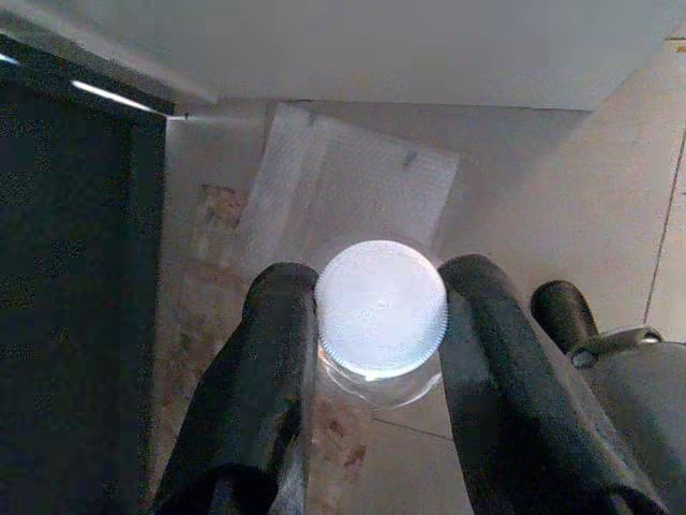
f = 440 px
What's the depth to the bottle located at (379, 312)? Use cm. Digits only.
9.0
which of pixel (265, 296) and pixel (336, 497) does the camera see from farther away
pixel (336, 497)
Compute the norm of the vector from pixel (24, 85) to the bottle located at (379, 312). Use cm. Digits only.
61.0
What is the distance between pixel (476, 343) and pixel (265, 296), measured point to point? Use cm. Digits only.
4.1
What is the depth value of pixel (24, 85)? Use cm. Digits only.
51.1
